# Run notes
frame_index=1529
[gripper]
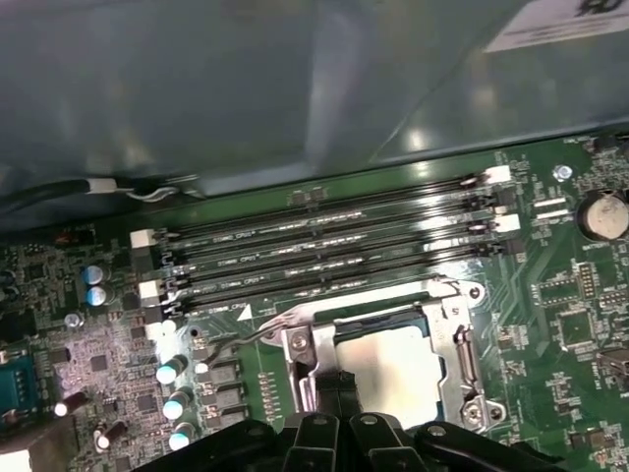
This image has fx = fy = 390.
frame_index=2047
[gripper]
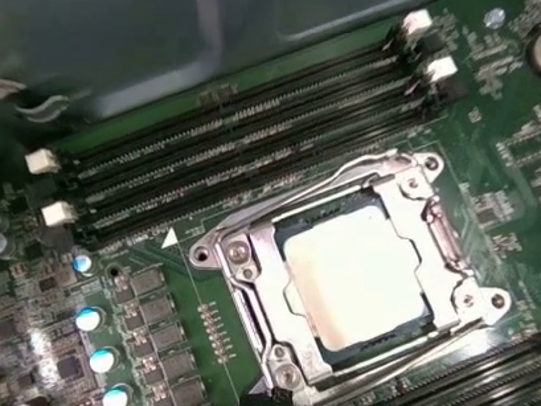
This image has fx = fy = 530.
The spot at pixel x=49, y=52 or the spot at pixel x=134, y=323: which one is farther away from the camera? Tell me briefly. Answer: Farther: the spot at pixel x=134, y=323
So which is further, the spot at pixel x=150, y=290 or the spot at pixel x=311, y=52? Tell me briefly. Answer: That's the spot at pixel x=311, y=52.
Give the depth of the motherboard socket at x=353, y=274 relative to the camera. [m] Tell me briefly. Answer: Roughly 0.187 m from the viewpoint.
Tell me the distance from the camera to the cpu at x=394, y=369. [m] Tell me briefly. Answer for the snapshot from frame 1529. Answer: The depth is 0.167 m.
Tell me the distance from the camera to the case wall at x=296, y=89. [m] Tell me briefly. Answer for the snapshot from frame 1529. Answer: Roughly 0.082 m.
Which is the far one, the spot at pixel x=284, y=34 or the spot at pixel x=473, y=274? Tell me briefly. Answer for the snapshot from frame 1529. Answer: The spot at pixel x=473, y=274 is the farther one.
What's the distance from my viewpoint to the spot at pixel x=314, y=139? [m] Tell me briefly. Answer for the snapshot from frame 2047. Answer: Roughly 0.204 m.
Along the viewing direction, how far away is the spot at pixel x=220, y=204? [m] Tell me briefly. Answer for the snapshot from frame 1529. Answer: The depth is 0.171 m.
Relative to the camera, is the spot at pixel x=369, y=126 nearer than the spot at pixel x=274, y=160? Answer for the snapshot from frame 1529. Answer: yes
